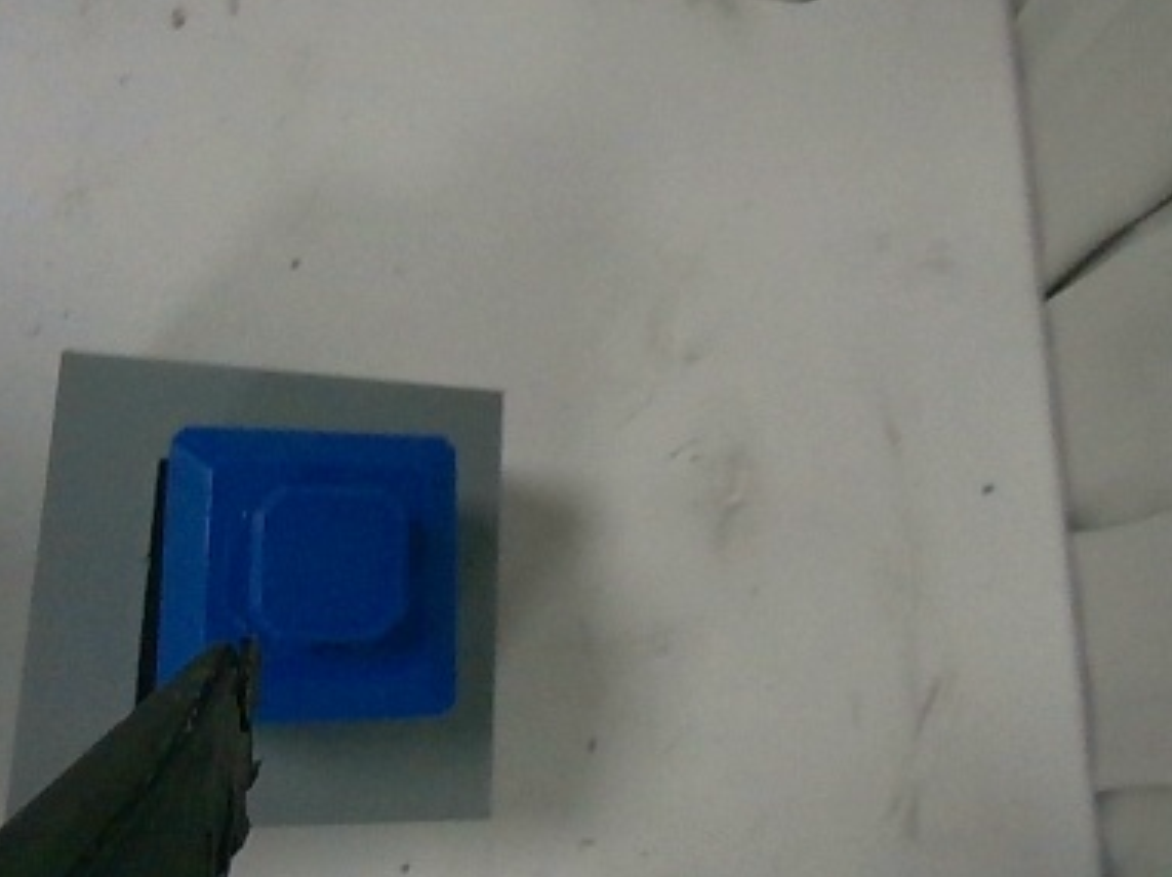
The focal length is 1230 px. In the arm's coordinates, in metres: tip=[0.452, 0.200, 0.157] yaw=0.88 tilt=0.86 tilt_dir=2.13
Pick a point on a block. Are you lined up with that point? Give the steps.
Block: at (315, 576)
Where the gripper would land if lowered vertically: (424, 683)
Offset right in the image ≈ -0.020 m
Offset up in the image ≈ 0.015 m
Image right, in the arm's axes = (cos(yaw), sin(yaw)) = (cos(0.88), sin(0.88)) = (0.637, 0.771)
Image up, in the arm's axes = (-sin(yaw), cos(yaw)) = (-0.771, 0.637)
Move = offset right × image right + offset up × image up = -0.020 × (0.637, 0.771) + 0.015 × (-0.771, 0.637) = (-0.024, -0.006) m
Target = tip + move = (0.452, 0.200) + (-0.024, -0.006) = (0.428, 0.194) m
Distance to move = √((-0.024)² + (-0.006)²) = 0.025 m
Lined up (within 0.02 m)? 0.025 ≥ 0.02, so no
